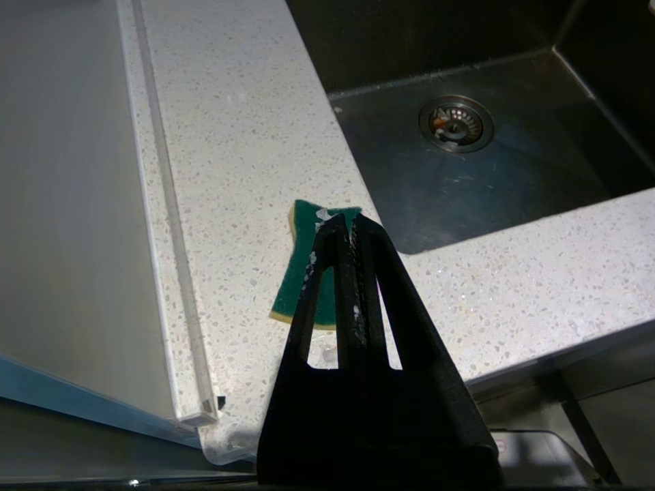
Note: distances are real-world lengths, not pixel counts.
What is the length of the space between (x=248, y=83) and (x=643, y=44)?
0.535 metres

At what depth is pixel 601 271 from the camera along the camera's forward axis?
1.131 ft

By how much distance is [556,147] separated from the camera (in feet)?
2.155

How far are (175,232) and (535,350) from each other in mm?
271

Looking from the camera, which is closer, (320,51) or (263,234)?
(263,234)

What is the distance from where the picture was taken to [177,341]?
0.268 meters

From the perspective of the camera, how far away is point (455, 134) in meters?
0.678

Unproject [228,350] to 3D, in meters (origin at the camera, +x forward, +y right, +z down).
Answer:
(0.309, -0.069, 0.074)

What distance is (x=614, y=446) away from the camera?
882 mm

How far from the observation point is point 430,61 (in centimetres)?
70.5

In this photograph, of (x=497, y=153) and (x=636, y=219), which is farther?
(x=497, y=153)

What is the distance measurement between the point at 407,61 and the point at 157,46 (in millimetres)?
416

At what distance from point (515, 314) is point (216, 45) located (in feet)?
1.127

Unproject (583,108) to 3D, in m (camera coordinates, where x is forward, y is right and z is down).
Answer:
(0.690, 0.390, -0.210)

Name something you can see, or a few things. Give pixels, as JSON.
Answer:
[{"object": "sponge", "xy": [301, 273]}]

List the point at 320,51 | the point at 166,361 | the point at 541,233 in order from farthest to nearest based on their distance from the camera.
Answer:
the point at 320,51 > the point at 541,233 > the point at 166,361

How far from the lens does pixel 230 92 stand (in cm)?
38.4

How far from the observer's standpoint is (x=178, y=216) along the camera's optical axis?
338 millimetres
